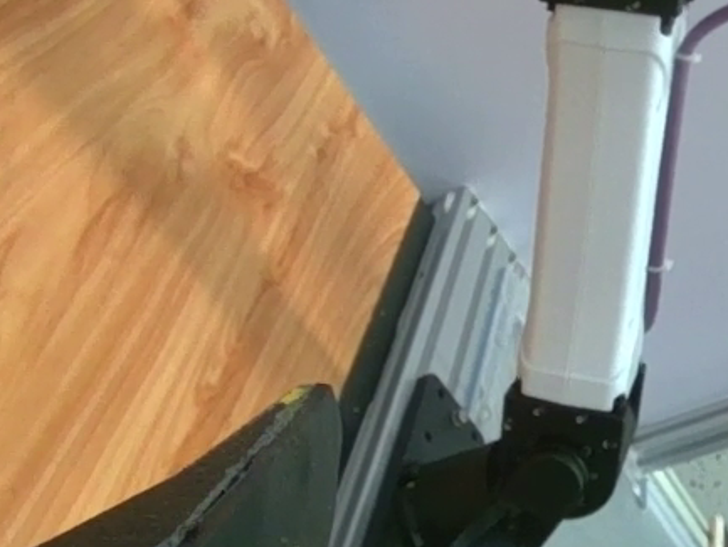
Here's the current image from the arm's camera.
i need the depth for pixel (686, 202)
Tell me briefly.
Depth: 0.818 m.

Compute the depth of pixel (488, 116) in camera coordinates. Answer in a sentence.
Pixel (488, 116) sits about 0.801 m away.

What distance is there between pixel (387, 135) and pixel (474, 182)? Tell me briefly.
Somewhere around 0.076 m.

Is pixel (572, 431) or is pixel (695, 537) the farther one from the camera? Answer in a sentence.
Pixel (695, 537) sits farther back.

What's the range from the camera to pixel (131, 101)? Answer in a sentence.
It's 0.569 m away.

Pixel (686, 202) is how far from pixel (572, 431)? Tell me briefly.
Roughly 0.346 m.

Estimate the camera's range to pixel (387, 135). Answer in a sentence.
Pixel (387, 135) sits about 0.831 m away.

